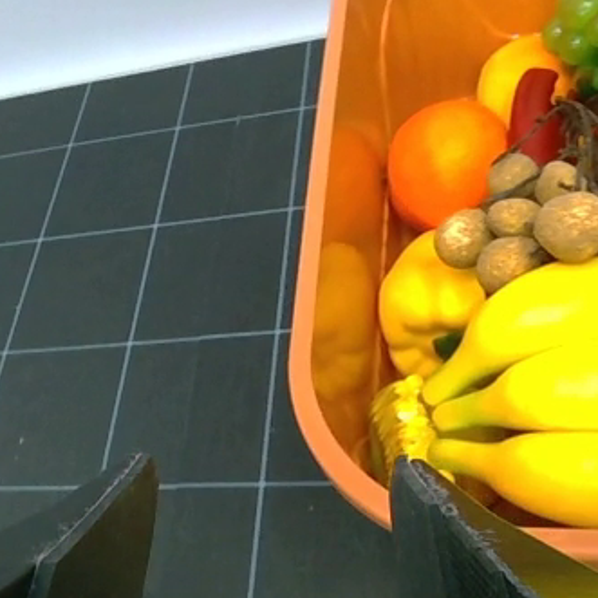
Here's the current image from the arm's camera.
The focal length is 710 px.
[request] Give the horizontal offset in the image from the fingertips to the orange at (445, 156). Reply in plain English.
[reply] Just about 3.5 in right.
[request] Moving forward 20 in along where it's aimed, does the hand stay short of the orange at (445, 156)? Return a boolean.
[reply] False
